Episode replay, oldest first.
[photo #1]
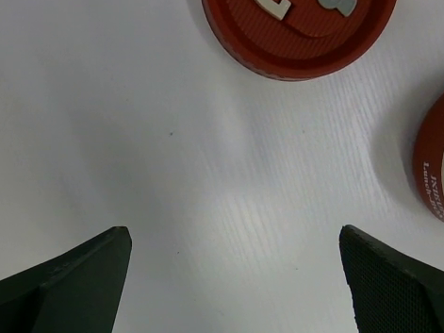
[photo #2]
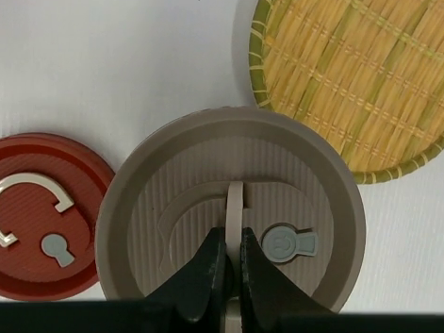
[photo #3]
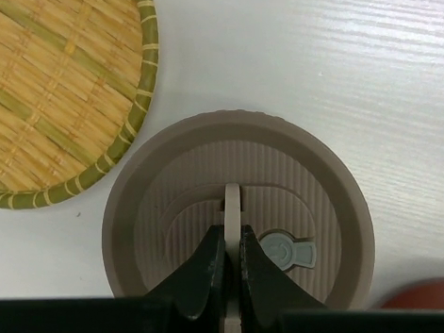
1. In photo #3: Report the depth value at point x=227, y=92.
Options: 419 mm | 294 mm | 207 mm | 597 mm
207 mm
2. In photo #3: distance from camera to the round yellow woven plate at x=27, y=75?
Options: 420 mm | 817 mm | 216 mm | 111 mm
216 mm
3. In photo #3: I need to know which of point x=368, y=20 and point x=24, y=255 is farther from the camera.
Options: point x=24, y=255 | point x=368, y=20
point x=24, y=255
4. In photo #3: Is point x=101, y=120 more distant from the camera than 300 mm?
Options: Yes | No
No
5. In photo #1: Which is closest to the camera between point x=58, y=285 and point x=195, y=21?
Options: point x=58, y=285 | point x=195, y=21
point x=58, y=285
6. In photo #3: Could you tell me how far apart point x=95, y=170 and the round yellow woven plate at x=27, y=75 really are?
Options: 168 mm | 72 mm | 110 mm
72 mm
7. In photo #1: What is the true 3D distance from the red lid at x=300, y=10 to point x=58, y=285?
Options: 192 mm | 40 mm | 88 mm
192 mm
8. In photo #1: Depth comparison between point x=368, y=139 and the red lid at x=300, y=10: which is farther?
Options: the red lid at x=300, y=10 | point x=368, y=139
point x=368, y=139
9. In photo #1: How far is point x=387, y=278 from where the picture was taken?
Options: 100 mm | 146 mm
100 mm
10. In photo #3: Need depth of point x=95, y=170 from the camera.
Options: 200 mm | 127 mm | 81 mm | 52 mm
200 mm
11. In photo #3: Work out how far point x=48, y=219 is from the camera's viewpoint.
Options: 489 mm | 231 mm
231 mm
